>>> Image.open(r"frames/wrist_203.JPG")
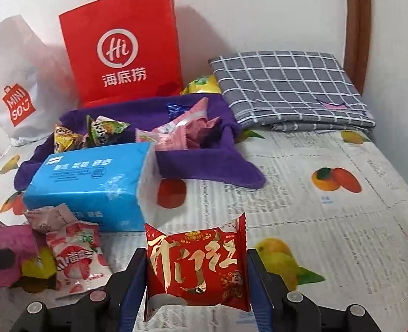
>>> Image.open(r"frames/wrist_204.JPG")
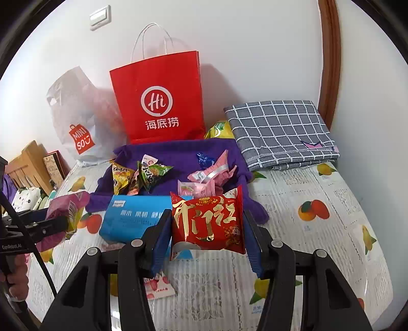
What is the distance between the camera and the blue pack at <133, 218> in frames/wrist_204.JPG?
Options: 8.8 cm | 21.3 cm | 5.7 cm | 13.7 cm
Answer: 21.3 cm
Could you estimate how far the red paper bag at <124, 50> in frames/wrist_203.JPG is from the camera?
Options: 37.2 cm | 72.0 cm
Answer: 37.2 cm
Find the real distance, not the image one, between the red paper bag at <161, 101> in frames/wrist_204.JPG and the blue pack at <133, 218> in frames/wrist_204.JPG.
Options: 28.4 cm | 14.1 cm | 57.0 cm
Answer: 28.4 cm
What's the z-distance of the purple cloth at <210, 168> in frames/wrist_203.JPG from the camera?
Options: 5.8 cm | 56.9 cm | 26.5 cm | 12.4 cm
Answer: 26.5 cm
